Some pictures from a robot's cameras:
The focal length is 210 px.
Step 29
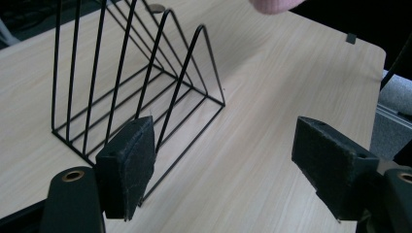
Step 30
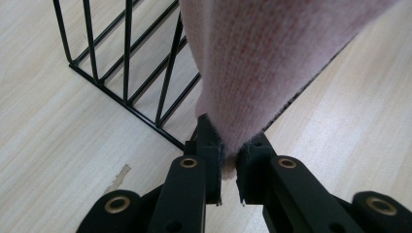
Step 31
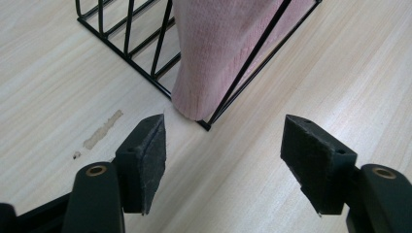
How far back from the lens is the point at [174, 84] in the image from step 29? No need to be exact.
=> Its depth is about 37 centimetres.
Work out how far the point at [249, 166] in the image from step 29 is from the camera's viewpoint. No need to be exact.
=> 29 centimetres.
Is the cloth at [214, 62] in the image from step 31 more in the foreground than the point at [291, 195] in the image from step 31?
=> yep
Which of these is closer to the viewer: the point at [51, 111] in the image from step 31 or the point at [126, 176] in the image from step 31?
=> the point at [126, 176] in the image from step 31
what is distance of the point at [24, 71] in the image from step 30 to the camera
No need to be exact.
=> Close to 19 centimetres.
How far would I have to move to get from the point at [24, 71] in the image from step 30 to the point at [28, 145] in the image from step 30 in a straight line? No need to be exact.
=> About 7 centimetres, straight-line.
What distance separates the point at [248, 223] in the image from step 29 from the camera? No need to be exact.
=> 25 centimetres or so.
